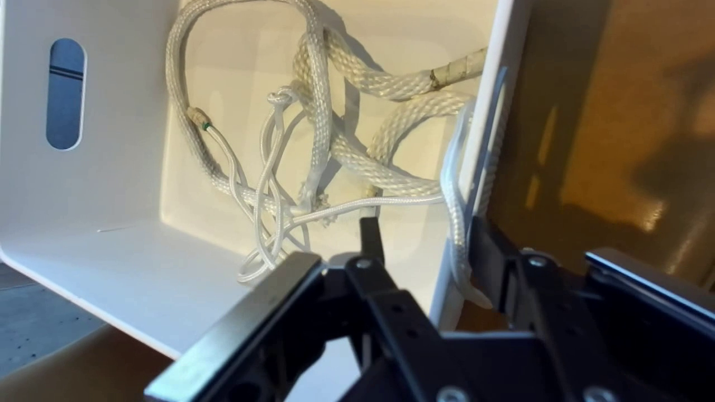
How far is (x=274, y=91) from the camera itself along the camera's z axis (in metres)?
0.39

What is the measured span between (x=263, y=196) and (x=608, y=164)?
0.916 ft

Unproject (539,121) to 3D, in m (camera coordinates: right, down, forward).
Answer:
(0.129, -0.057, 0.290)

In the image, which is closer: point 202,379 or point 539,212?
point 202,379

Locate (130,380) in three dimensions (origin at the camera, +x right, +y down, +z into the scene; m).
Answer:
(-0.186, 0.148, 0.338)

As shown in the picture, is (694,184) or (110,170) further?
(110,170)

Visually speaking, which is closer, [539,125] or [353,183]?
[539,125]

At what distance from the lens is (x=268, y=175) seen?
1.247 feet

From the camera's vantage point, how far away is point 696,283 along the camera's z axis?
0.25m

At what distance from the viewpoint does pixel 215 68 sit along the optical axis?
425 mm

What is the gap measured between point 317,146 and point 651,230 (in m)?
0.24

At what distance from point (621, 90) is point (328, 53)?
8.38 inches

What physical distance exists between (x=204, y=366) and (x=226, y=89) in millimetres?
380

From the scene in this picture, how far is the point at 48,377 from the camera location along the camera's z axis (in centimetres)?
33.0

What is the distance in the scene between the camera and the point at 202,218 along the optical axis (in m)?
0.44

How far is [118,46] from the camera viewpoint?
0.39m

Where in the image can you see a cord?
[457,228]

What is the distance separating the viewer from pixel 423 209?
1.055 feet
